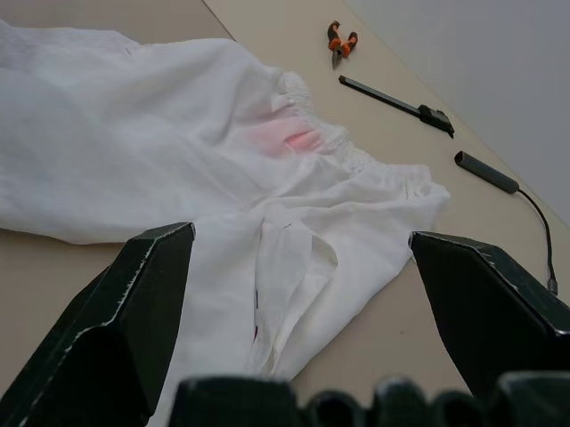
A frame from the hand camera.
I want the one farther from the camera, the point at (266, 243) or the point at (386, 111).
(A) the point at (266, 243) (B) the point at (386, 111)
B
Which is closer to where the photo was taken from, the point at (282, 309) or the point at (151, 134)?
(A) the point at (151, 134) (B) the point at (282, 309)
B
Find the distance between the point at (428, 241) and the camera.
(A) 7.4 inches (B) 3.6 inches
B
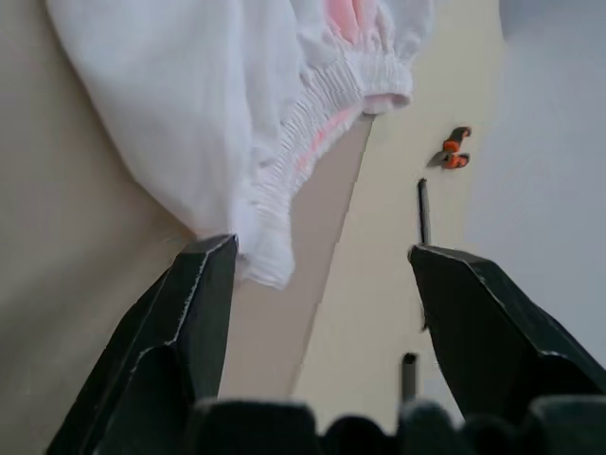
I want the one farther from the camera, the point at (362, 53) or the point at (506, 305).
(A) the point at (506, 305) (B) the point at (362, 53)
B
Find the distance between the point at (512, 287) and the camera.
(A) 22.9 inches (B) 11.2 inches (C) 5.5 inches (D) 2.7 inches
D
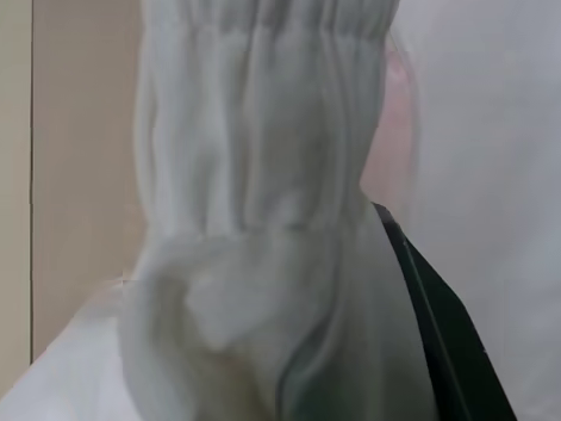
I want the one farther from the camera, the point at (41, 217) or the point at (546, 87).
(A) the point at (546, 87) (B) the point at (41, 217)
B
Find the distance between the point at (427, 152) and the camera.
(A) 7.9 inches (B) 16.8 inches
A
